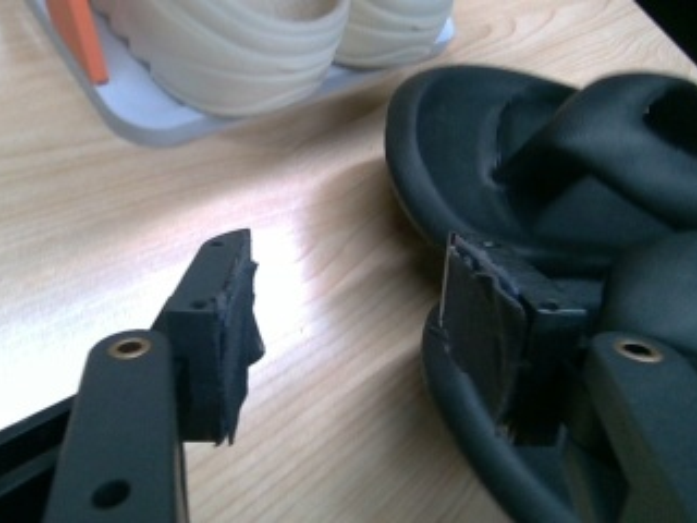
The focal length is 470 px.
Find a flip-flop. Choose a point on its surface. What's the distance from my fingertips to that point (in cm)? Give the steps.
Where the fingertips would meet: pixel (345, 269), depth ~ 11.2 cm
Flip-flop: pixel (558, 168), depth ~ 19.9 cm
Forward = object depth - fingertip depth = 19.9 - 11.2 = 8.7 cm
Right of the fingertips ~ 9.9 cm
Down from the fingertips ~ -4.1 cm
Straight-line distance = sqrt(forward**2 + right**2 + down**2) = sqrt(8.7**2 + 9.9**2 + (-4.1)**2) = 13.8 cm
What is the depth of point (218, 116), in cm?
21.8
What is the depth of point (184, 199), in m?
0.203
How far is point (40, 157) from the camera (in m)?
0.189
